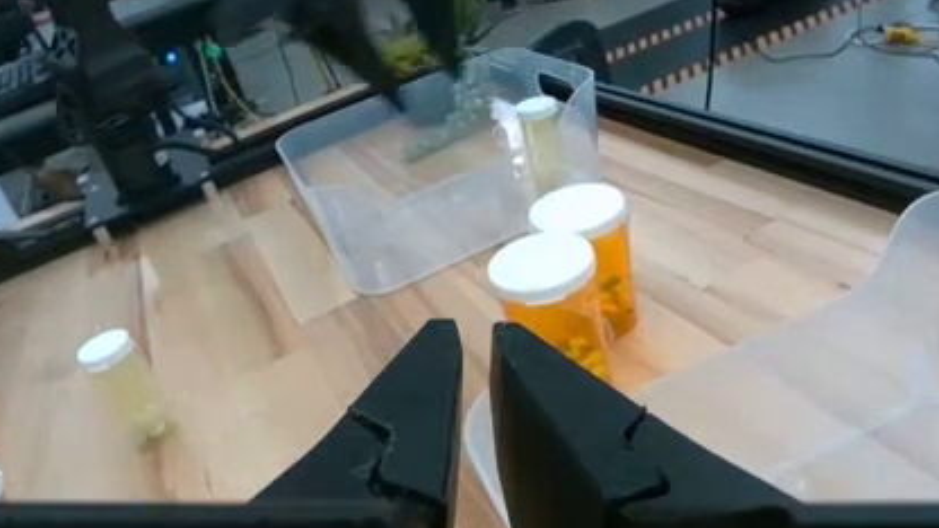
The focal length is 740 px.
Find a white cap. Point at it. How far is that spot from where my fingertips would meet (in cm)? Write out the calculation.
Where the fingertips would meet: pixel (483, 347), depth ~ 10.9 cm
White cap: pixel (540, 267), depth ~ 30.5 cm
Forward = object depth - fingertip depth = 30.5 - 10.9 = 19.6 cm
Right of the fingertips ~ 4.3 cm
Down from the fingertips ~ 0.0 cm
Total distance = sqrt(forward**2 + right**2 + down**2) = sqrt(19.6**2 + 4.3**2 + 0.0**2) = 20.1 cm
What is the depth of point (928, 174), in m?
0.362
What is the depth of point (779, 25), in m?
3.097
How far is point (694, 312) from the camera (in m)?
0.351
